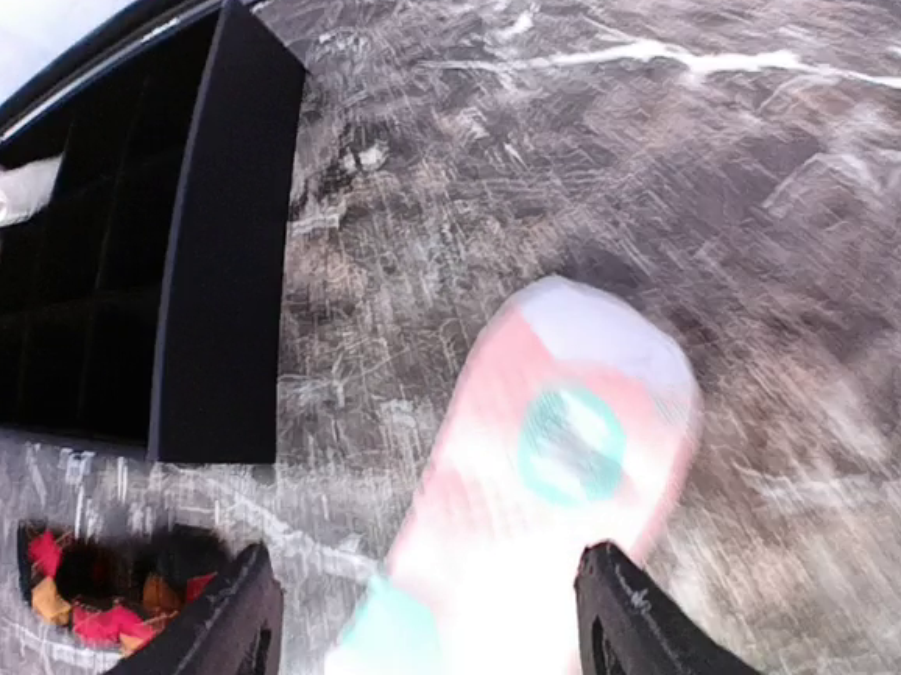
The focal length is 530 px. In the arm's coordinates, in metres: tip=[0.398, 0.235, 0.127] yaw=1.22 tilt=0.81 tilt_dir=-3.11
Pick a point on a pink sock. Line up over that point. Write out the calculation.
Pink sock: at (552, 459)
Where the gripper would land: (533, 514)
Gap right in the picture ≈ 0.007 m
Gap up in the picture ≈ 0.021 m
Picture right, in the arm's axes = (cos(yaw), sin(yaw)) = (cos(1.22), sin(1.22)) = (0.344, 0.939)
Picture up, in the arm's axes = (-sin(yaw), cos(yaw)) = (-0.939, 0.344)
Move = gap right × picture right + gap up × picture up = 0.007 × (0.344, 0.939) + 0.021 × (-0.939, 0.344) = (-0.017, 0.014) m
New position = tip + move = (0.398, 0.235) + (-0.017, 0.014) = (0.381, 0.249) m
Length of the move = √((-0.017)² + 0.014²) = 0.022 m
Already lined up (within 0.02 m)? 0.022 ≥ 0.02, so no
